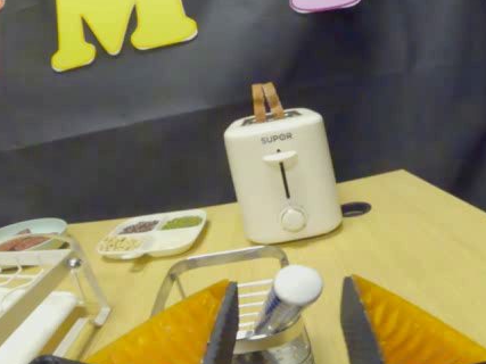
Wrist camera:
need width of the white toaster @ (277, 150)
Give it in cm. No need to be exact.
11cm.
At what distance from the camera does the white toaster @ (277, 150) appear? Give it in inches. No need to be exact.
15in.
